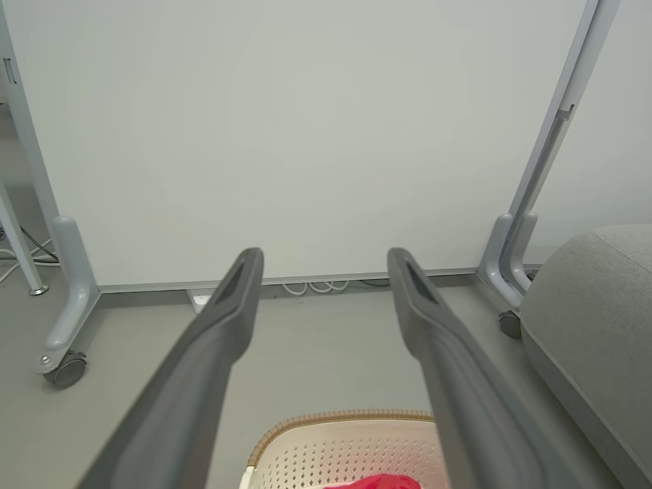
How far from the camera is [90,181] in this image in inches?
23.37

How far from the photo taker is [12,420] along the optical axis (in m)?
0.53

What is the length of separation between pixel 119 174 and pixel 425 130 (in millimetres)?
579

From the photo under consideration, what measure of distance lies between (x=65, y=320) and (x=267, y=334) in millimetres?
382

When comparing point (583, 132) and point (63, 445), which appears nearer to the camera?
point (63, 445)

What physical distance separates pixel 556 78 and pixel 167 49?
2.379 feet

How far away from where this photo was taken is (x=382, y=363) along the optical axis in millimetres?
695

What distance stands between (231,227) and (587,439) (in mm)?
775

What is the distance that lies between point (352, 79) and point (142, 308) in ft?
2.20

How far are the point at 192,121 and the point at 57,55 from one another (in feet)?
0.69

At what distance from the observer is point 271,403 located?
0.60 metres

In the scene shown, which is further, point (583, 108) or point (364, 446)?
point (583, 108)

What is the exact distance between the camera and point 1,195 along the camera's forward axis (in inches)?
26.10

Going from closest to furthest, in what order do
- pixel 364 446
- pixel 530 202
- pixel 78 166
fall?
pixel 364 446, pixel 78 166, pixel 530 202

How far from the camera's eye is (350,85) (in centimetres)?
58.0

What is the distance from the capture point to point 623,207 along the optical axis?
866mm

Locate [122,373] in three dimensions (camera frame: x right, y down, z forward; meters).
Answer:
(-0.379, 0.240, 0.627)

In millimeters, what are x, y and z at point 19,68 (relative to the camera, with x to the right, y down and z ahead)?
(-466, -266, 484)

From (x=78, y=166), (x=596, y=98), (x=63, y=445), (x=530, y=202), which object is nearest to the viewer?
(x=63, y=445)

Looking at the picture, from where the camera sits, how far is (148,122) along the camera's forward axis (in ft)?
1.83

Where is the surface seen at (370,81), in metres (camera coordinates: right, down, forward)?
(0.079, -0.293, 0.582)

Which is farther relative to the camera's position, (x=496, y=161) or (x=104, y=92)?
(x=496, y=161)

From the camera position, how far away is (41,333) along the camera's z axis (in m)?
0.69
